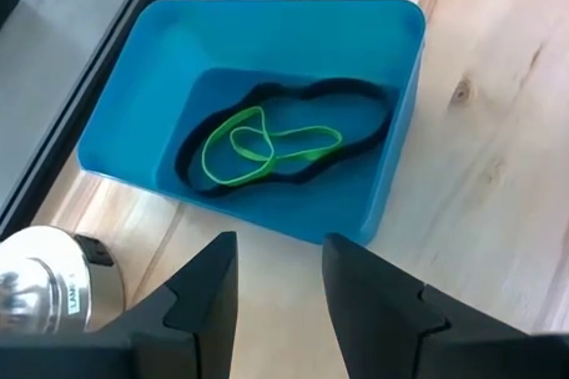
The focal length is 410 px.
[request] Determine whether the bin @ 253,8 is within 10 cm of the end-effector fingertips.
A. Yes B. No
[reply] B.
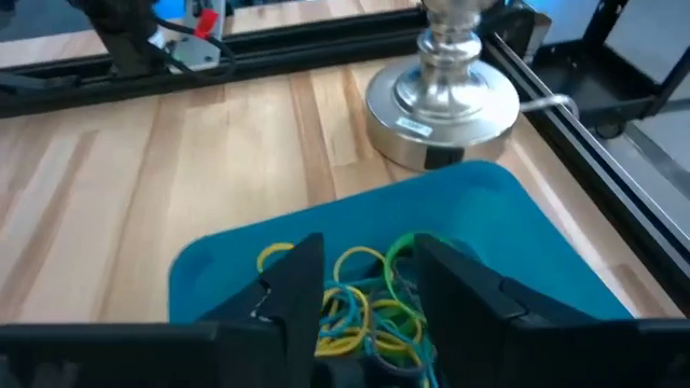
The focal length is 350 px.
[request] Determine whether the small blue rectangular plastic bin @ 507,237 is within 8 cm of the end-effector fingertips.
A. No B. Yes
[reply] A.
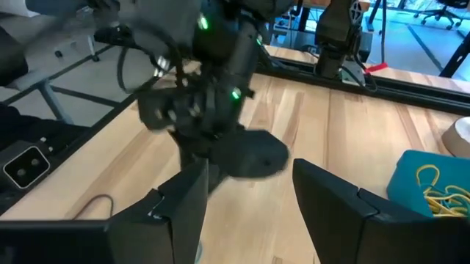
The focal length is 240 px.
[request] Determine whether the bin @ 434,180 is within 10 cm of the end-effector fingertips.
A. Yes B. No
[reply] B.
